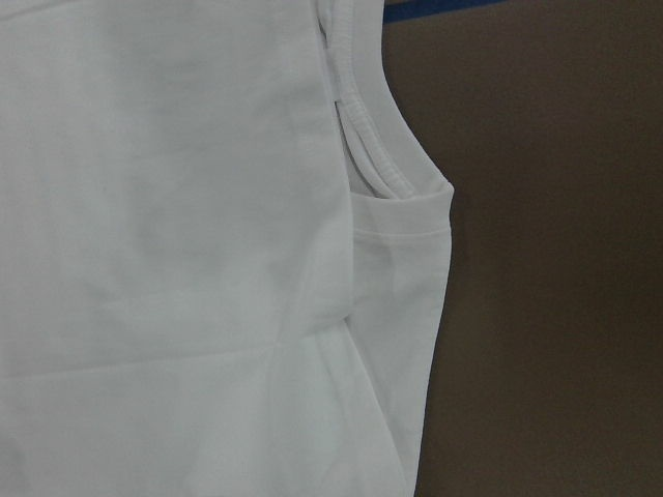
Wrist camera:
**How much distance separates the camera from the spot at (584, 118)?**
260mm

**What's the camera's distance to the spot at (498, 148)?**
267mm

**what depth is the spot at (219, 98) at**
285mm

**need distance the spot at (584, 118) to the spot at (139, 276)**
275mm

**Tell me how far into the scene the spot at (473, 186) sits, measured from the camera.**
270mm

